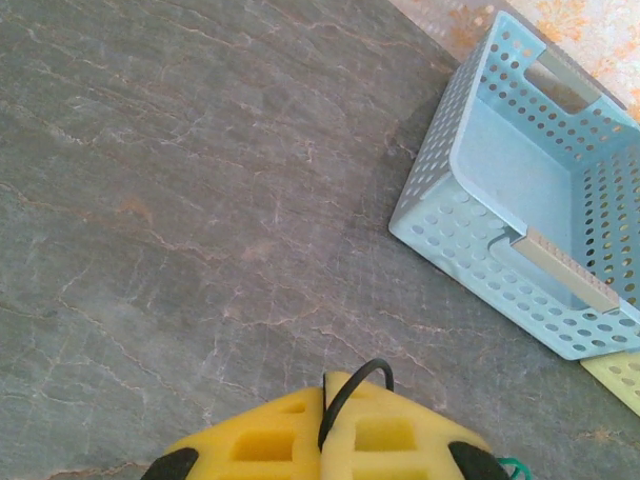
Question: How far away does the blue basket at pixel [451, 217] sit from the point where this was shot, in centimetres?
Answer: It's roughly 27.3 cm from the lens.

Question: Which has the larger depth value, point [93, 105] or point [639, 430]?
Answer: That would be point [639, 430].

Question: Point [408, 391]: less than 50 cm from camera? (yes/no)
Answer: yes

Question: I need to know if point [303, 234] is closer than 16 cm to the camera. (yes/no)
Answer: no

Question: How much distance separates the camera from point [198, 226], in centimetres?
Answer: It's roughly 24.9 cm from the lens.

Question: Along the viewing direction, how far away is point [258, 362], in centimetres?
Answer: That's 22.7 cm.

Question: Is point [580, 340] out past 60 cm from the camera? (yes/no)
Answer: no

